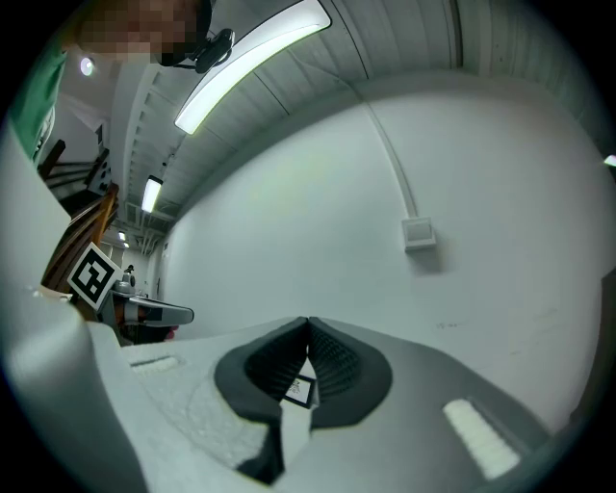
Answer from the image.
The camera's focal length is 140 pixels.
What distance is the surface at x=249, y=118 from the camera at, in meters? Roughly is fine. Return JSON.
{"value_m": 1.02}
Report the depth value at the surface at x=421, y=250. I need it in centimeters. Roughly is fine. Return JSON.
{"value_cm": 36}
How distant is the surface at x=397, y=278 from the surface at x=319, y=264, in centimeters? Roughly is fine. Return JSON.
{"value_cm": 26}
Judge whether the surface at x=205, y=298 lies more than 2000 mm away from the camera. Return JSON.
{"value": false}
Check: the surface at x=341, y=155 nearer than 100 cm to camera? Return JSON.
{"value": true}
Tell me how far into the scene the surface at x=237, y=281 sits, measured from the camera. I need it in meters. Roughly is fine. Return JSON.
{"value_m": 0.72}
